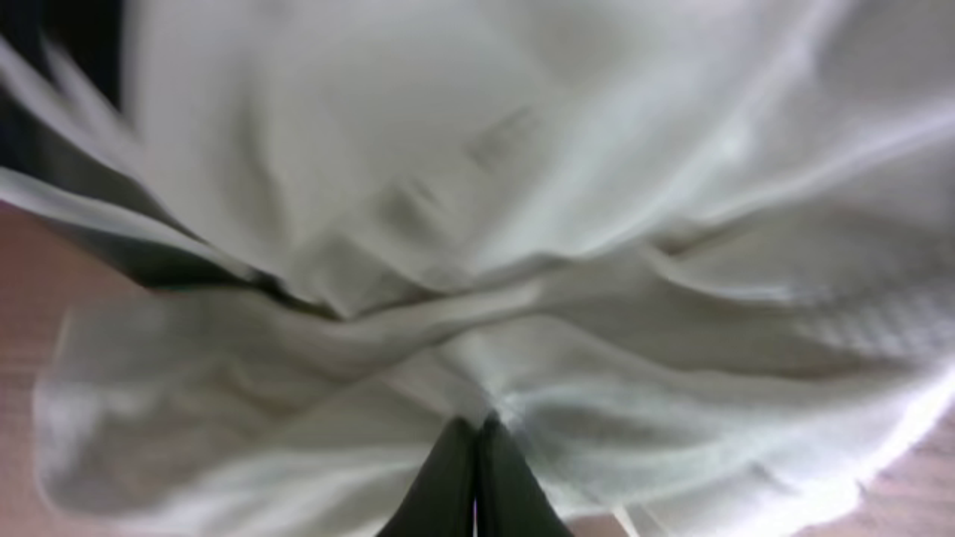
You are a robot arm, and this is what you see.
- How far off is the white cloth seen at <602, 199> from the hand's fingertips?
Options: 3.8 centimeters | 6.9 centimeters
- 6.9 centimeters
